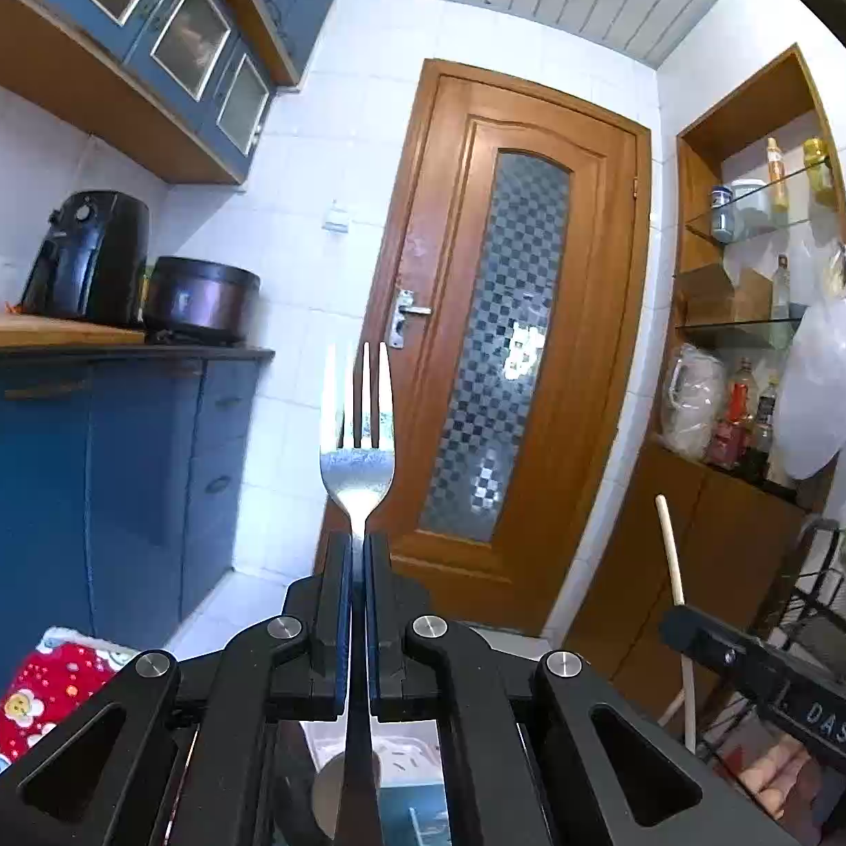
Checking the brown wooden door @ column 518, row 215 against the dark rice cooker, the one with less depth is the dark rice cooker.
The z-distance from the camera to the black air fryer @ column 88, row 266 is 25.5 inches.
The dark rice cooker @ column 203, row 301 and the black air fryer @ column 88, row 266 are 14.4 inches apart.
